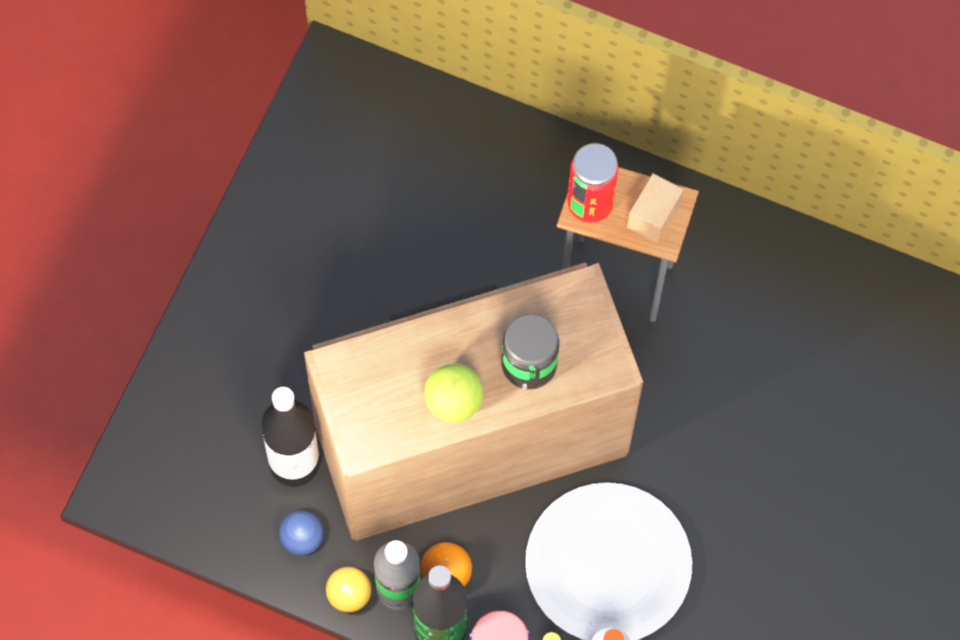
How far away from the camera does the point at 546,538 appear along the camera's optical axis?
13.066ft

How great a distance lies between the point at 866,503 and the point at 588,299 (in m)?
0.576

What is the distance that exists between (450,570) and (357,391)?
0.342 m

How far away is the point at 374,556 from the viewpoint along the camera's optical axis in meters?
3.983

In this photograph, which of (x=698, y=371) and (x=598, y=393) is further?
(x=698, y=371)

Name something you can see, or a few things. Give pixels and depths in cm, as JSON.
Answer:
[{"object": "jar", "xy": [530, 351], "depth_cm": 364.6}, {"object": "bottle", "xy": [440, 606], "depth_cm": 372.8}]

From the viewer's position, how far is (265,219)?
13.704 feet

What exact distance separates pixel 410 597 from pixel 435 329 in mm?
421

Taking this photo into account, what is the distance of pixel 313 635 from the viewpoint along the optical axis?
4.616 metres

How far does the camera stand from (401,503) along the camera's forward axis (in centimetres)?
389.2

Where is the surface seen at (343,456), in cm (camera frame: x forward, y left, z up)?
(370.1, 19.0, -19.0)

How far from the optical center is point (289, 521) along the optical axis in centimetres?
393.8

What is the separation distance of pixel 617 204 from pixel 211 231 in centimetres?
68.1

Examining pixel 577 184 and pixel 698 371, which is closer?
pixel 577 184

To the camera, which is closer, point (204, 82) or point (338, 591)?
point (338, 591)

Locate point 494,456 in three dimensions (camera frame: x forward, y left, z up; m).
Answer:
(3.829, -0.021, -0.196)

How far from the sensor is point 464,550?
394.0cm

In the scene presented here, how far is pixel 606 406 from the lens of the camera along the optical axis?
12.412 feet
